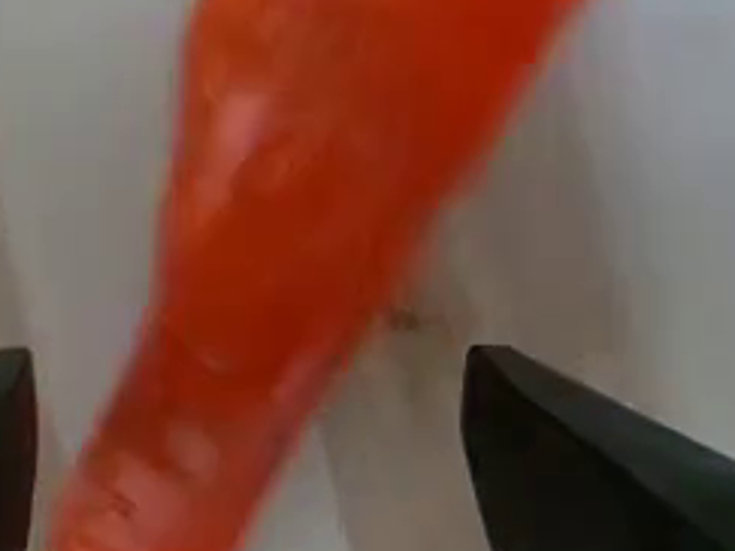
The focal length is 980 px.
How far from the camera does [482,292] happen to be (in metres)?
0.124

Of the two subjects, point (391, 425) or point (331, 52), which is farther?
point (391, 425)

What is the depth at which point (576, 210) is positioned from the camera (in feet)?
0.400

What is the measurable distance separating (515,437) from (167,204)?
0.132ft

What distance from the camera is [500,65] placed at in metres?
0.087

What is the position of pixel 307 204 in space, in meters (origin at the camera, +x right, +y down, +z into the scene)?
(-0.006, -0.007, 0.092)

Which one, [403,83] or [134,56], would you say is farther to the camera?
[134,56]

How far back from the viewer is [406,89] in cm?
8.6

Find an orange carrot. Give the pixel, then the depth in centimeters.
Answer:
(394, 131), 8.8 centimeters

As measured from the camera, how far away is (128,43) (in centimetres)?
11.7

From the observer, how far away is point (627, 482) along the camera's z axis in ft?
0.267

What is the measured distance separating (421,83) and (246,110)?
0.016 m

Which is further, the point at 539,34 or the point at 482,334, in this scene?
the point at 482,334

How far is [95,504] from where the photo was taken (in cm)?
11.0

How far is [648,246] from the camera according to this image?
12.3 centimetres

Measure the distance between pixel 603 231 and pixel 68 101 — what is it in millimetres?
66

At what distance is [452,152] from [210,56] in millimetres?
24

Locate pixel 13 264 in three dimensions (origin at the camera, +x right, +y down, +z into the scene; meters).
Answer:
(-0.047, -0.001, 0.124)
